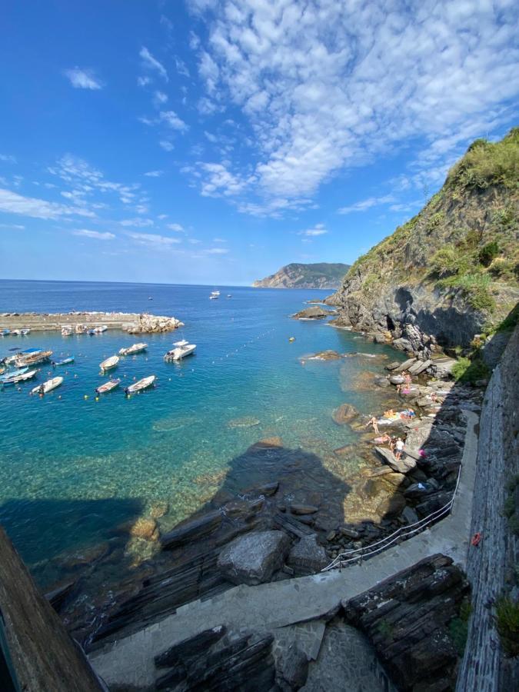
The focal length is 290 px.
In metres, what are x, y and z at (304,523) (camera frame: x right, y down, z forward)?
(2.19, 8.58, 13.80)

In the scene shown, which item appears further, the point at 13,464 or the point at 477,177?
the point at 477,177

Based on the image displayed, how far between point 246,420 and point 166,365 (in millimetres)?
20439

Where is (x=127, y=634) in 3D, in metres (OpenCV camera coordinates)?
(-4.11, 8.97, 8.90)

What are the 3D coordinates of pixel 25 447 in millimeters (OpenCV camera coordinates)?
(-17071, 7440, 20906)

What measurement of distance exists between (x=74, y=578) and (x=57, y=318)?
7680 centimetres

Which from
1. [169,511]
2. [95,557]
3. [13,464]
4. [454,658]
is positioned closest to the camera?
[454,658]

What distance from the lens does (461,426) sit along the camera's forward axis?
18922mm

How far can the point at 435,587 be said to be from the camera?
8289 millimetres

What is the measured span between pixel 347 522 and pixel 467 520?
5091 mm

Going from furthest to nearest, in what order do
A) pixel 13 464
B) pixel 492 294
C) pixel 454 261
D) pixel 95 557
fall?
1. pixel 454 261
2. pixel 492 294
3. pixel 13 464
4. pixel 95 557

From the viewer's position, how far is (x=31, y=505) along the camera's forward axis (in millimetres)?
15734

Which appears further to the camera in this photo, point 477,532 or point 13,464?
point 13,464

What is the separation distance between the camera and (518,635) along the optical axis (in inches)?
185

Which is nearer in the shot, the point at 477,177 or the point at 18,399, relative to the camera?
the point at 18,399

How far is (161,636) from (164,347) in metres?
45.0

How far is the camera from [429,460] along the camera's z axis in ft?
54.0

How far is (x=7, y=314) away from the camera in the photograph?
73062mm

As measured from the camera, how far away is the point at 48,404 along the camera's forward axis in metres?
28.2

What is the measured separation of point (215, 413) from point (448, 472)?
1763 cm

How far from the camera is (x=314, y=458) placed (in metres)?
19.0

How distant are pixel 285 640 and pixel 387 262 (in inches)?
2451

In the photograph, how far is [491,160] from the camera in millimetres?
33719
